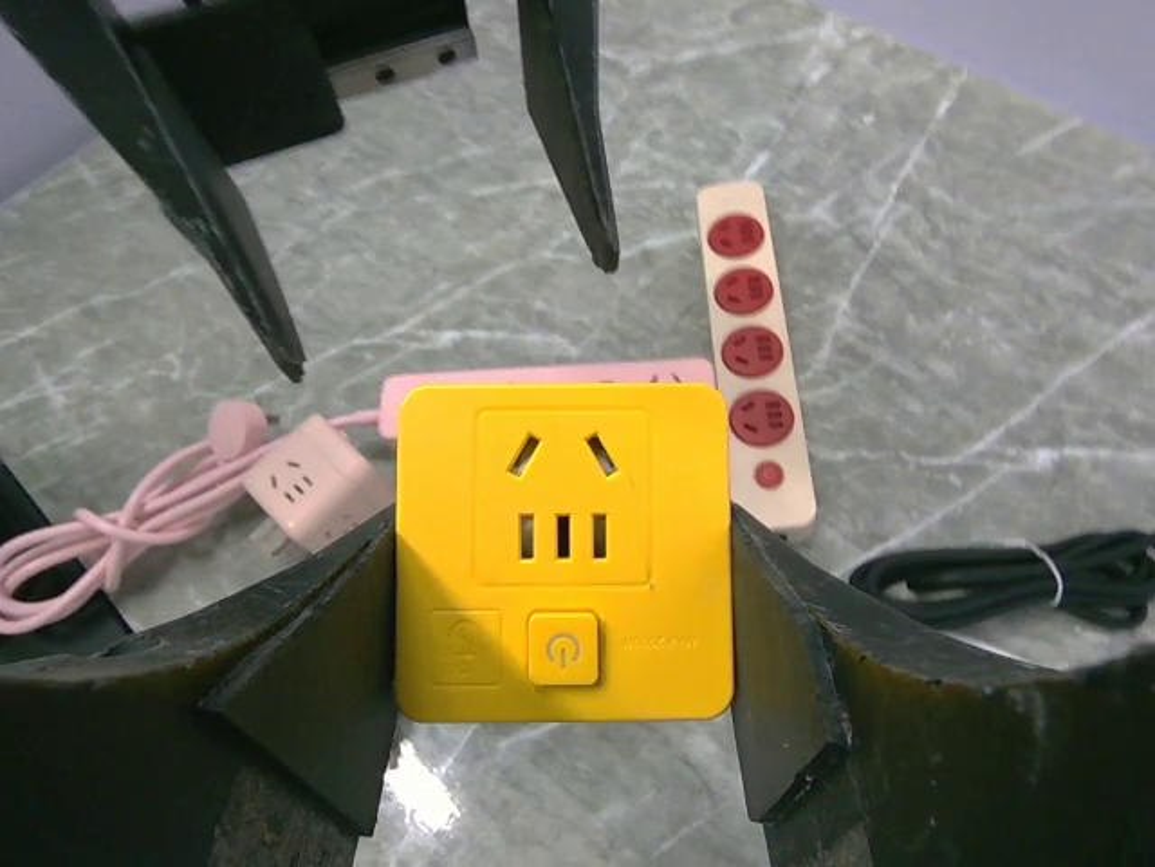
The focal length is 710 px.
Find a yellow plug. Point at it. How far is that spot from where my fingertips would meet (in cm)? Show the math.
Where the fingertips would meet: at (565, 517), depth ≈ 14.9 cm
Yellow plug: at (563, 510), depth ≈ 12.3 cm
Ahead = object depth - fingertip depth = 12.3 - 14.9 = -2.6 cm
Right of the fingertips ≈ 0.1 cm
Down from the fingertips ≈ -0.4 cm
Distance = √(ahead² + right² + down²) = √((-2.6)² + 0.1² + (-0.4)²) = 2.6 cm
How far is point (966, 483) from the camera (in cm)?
41.6
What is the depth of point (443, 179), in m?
0.555
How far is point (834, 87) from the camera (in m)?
0.564
